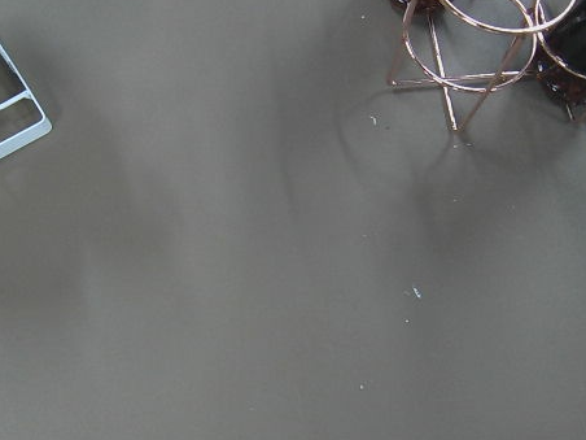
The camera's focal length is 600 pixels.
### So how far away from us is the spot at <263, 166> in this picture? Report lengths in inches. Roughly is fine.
17 in, roughly.

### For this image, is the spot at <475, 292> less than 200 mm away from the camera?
No

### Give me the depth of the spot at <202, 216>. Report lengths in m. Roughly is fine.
The spot at <202, 216> sits about 0.41 m away.

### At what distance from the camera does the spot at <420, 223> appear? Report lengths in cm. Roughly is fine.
Roughly 41 cm.

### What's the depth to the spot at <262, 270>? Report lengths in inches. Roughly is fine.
It's 16 in away.

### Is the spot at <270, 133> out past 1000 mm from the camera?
No

